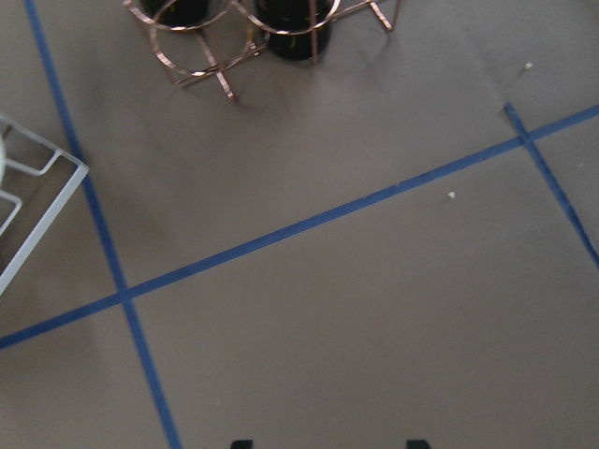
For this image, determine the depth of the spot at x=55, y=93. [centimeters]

43.3 cm, roughly.

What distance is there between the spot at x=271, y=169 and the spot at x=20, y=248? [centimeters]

About 24.2 cm apart.

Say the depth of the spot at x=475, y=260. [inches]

Roughly 15.4 in from the viewpoint.

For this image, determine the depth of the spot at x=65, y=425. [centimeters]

Depth: 36.5 cm.

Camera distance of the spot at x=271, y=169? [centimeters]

It's about 41.2 cm away.

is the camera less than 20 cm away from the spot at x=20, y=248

No.

